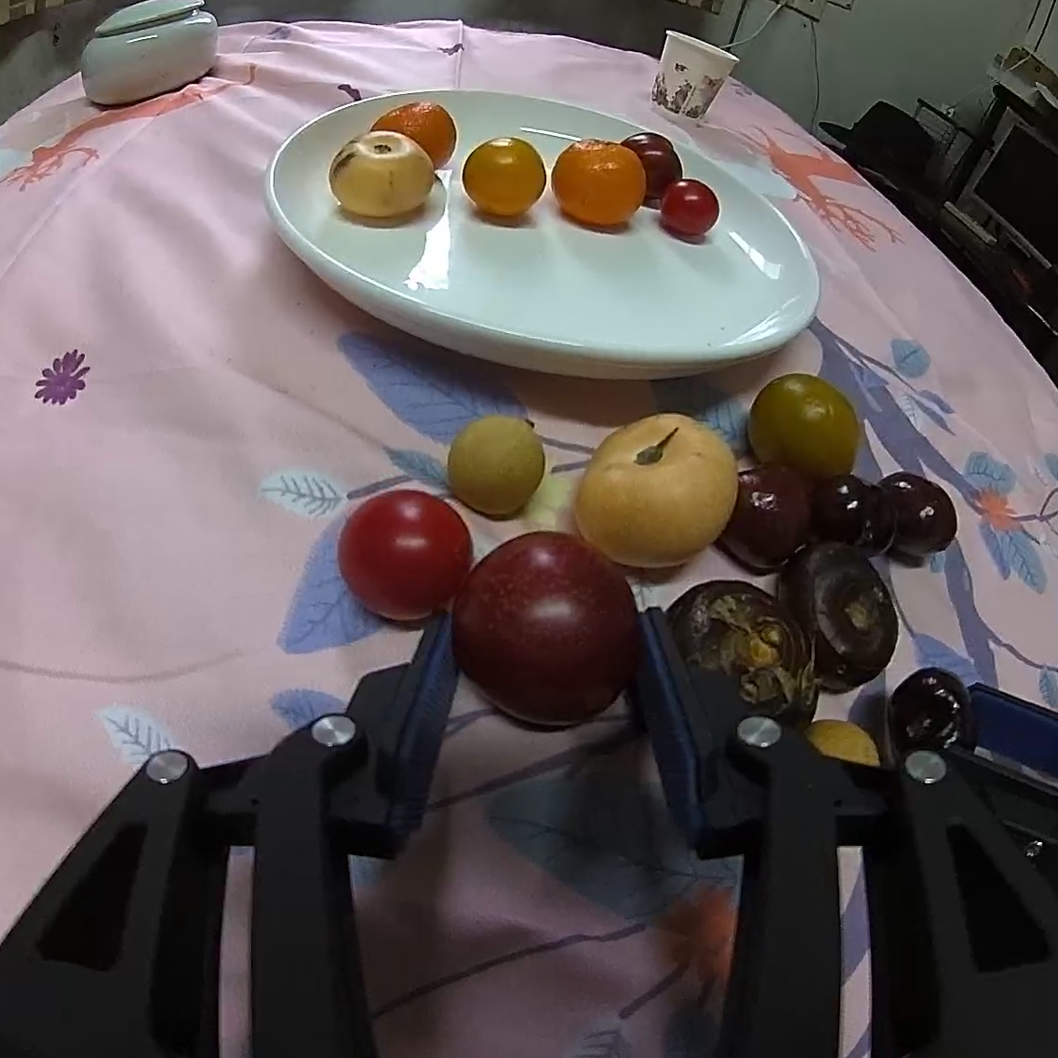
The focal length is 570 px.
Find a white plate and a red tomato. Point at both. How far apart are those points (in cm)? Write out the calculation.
White plate: pixel (545, 292), depth ~ 21.8 cm
Red tomato: pixel (401, 548), depth ~ 11.8 cm
Gap across the image ~ 9.3 cm
Depth gap = 21.8 - 11.8 = 10.0 cm
Distance = sqrt(gap across the image**2 + depth gap**2) = sqrt(9.3**2 + 10.0**2) = 13.7 cm
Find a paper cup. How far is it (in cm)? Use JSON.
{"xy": [695, 70], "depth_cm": 40.1}
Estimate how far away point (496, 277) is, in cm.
21.8
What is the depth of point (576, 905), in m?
0.096
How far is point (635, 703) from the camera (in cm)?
12.9
